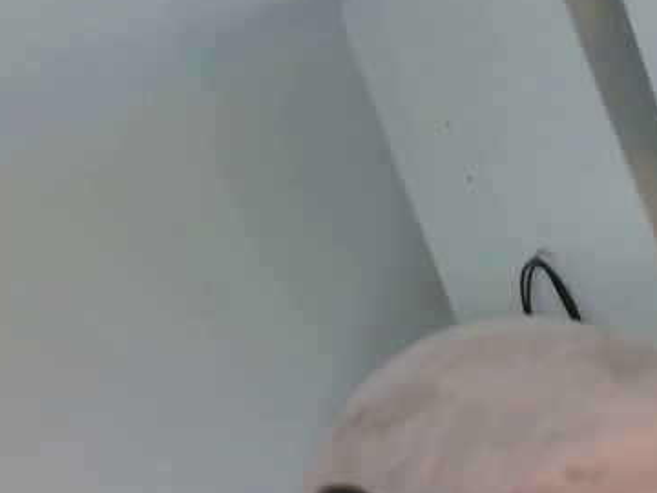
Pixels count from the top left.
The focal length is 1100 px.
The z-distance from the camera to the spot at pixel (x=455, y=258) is 1.215 metres.
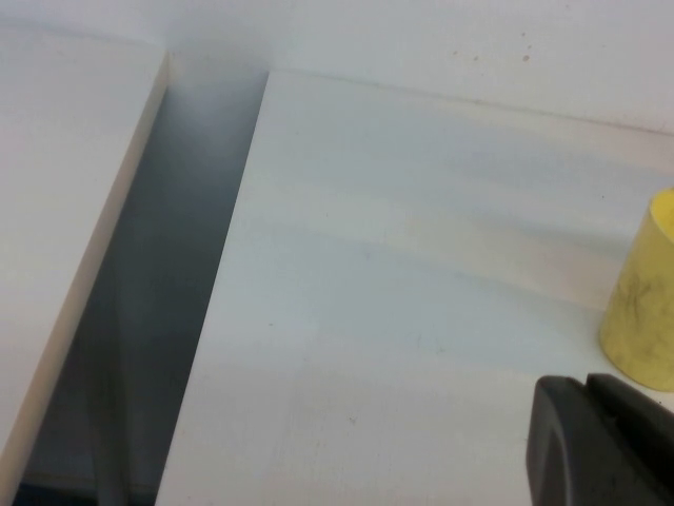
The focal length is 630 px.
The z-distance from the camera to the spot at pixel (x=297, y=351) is 0.334 metres.
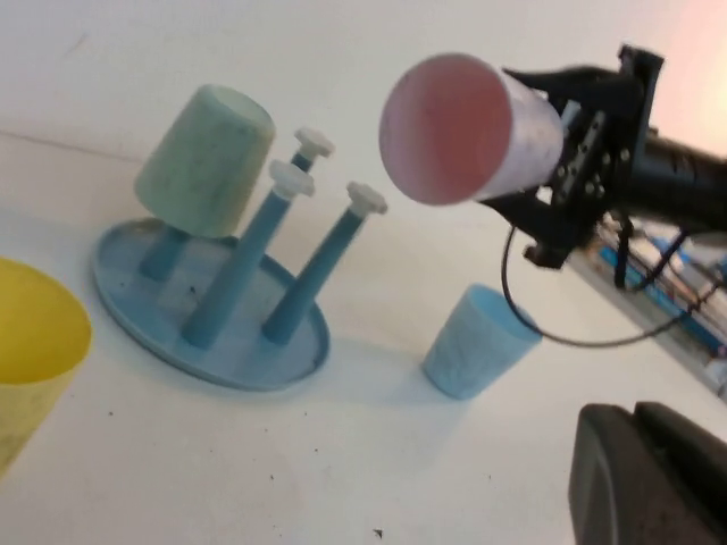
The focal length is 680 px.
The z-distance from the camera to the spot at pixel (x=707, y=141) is 1.296 metres.
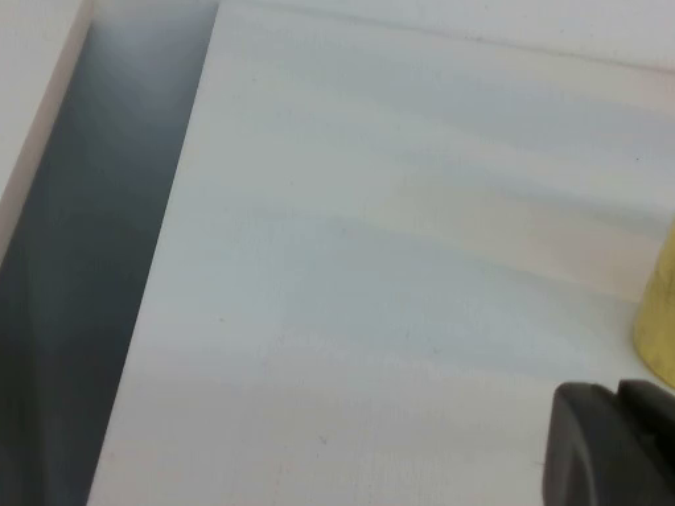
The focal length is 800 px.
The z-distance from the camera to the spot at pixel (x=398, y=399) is 0.329 metres.
